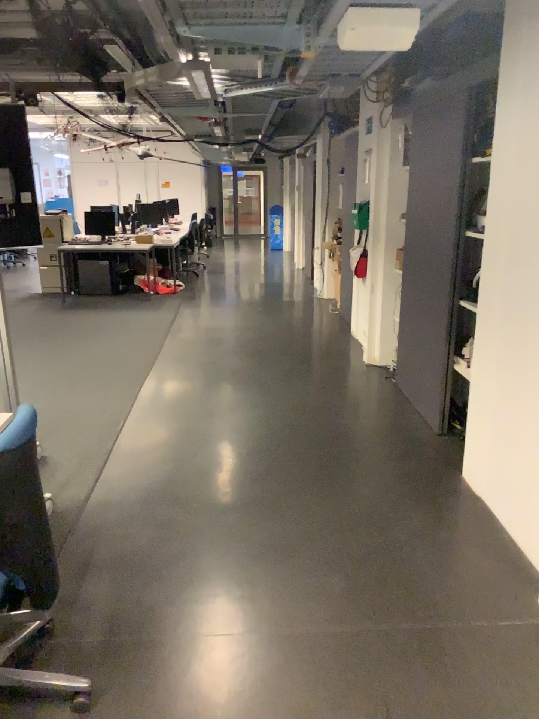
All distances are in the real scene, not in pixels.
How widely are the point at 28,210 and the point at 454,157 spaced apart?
89.5 inches

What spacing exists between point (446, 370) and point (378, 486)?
2.97 ft

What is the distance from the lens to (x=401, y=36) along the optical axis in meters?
2.13

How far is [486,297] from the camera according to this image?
279 centimetres

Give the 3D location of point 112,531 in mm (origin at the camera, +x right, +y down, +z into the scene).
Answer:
(-712, 817, 2717)

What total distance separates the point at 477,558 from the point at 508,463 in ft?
1.59

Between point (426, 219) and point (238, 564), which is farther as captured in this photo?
point (426, 219)

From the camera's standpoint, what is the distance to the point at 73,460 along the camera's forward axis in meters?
3.40

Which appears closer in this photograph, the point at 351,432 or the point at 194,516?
the point at 194,516

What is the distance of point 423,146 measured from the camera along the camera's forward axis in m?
3.92

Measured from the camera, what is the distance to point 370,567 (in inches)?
96.4

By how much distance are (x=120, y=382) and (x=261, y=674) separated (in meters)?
3.14

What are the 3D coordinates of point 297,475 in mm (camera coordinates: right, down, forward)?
(160, 672, 3254)

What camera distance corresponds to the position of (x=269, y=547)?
260 cm

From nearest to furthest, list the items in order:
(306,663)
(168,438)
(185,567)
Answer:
(306,663)
(185,567)
(168,438)

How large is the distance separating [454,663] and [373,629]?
0.29 metres

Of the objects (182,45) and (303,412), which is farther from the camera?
(303,412)

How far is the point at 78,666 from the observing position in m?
1.95

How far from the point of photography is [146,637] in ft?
6.82

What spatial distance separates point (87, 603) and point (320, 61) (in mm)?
2659

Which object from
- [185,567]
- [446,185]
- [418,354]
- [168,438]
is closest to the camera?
[185,567]

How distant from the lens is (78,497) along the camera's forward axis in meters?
3.00

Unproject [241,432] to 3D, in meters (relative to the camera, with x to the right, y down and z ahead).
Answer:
(-0.17, 0.52, 3.81)
